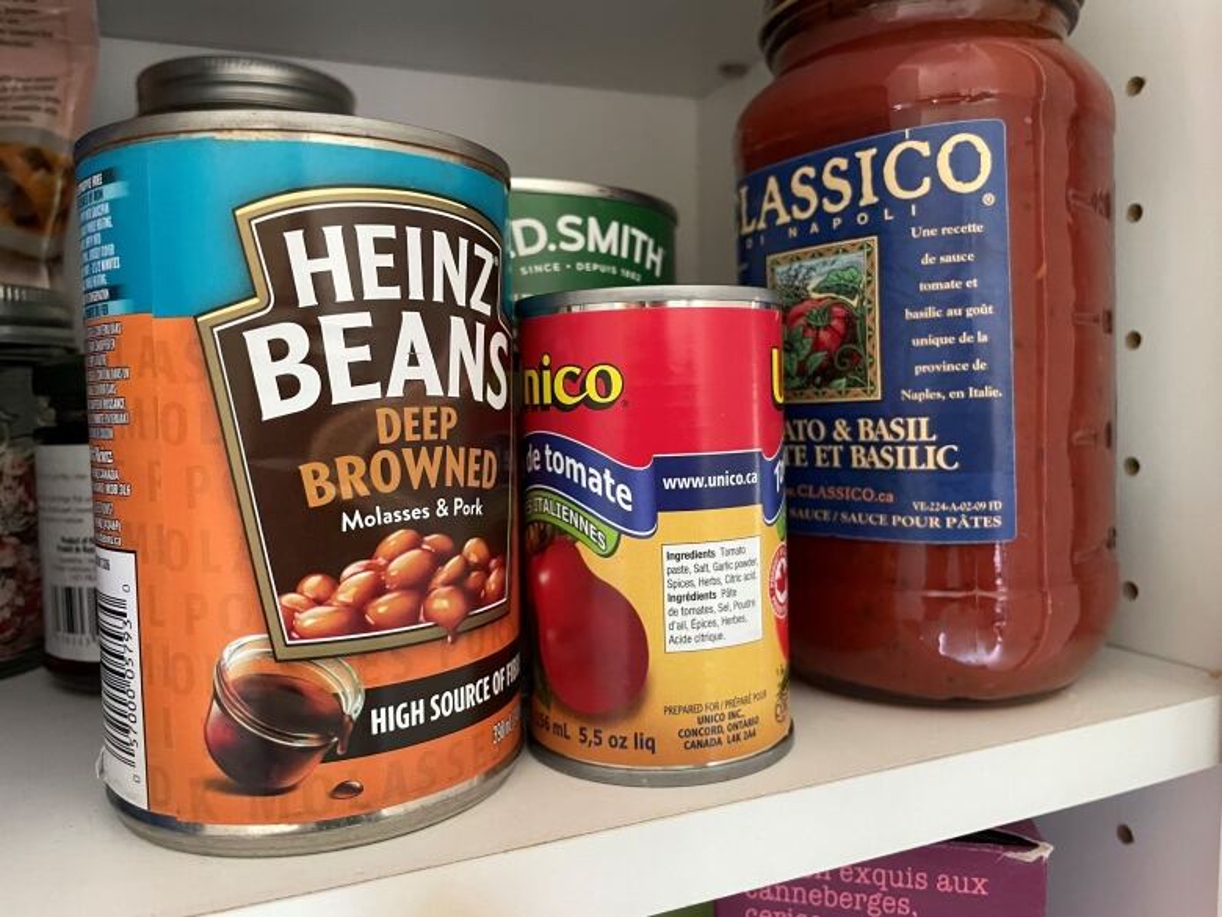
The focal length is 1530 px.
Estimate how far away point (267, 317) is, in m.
0.260
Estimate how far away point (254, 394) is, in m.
0.260
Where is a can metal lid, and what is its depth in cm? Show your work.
Position in the image: (292, 127)
Opposite edges: (82, 137), (508, 165)
Apparent size = √((508 - 82)² + (165 - 137)²) = 427 px
True size ≈ 7.3 cm
Depth = focal length · true size / apparent size = 1530 · 7.3 / 427 = 26.2 cm
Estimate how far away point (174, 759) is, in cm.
26.6
